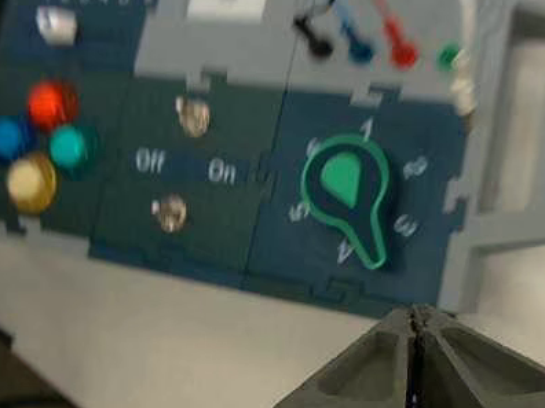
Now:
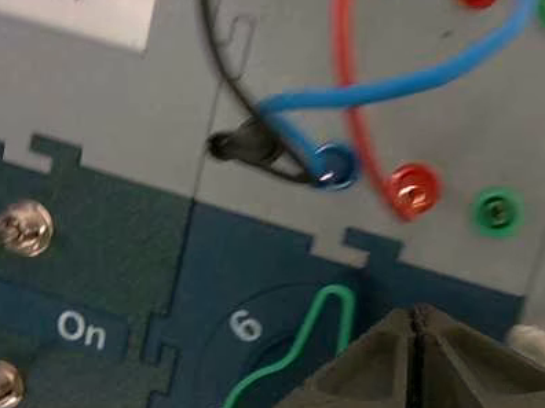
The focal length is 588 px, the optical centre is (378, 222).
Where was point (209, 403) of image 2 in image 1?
[295, 200]
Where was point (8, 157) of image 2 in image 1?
[189, 86]
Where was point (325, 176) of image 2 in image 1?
[356, 59]
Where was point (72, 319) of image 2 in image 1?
[217, 164]
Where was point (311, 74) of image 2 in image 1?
[346, 11]
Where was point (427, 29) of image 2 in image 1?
out of view
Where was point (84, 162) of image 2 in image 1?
[228, 80]
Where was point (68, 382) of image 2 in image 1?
[212, 205]
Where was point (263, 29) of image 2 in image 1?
out of view
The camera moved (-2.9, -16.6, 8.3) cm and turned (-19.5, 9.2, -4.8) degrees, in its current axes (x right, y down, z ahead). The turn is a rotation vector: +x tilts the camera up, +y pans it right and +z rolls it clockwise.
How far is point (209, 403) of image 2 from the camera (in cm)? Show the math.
Same point in image 1: (295, 200)
Lens distortion: small
Without the rotation = (295, 200) rotated by (19.5, -9.2, 4.8) degrees = (196, -29)
Shift in y = -29 − 403 = -432 px
Pixels from centre = -29 − 222 = -251 px
Depth = (focal length × move down − pixels from centre × move ahead) ÷ shift = (588 × (-16.6) − (-251) × 8.3) ÷ (-432) = (-9760.8 − (-2083.3)) ÷ (-432) = -7677.5 ÷ (-432) = 17.8 cm
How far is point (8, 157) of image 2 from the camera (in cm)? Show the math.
Same point in image 1: (189, 86)
Lens distortion: small
Without the rotation = (189, 86) rotated by (19.5, -9.2, 4.8) degrees = (59, -200)
Shift in y = -200 − 157 = -357 px
Pixels from centre = -200 − 222 = -422 px
Depth = (focal length × move down − pixels from centre × move ahead) ÷ shift = (588 × (-16.6) − (-422) × 8.3) ÷ (-357) = (-9760.8 − (-3502.6)) ÷ (-357) = -6258.2 ÷ (-357) = 17.5 cm
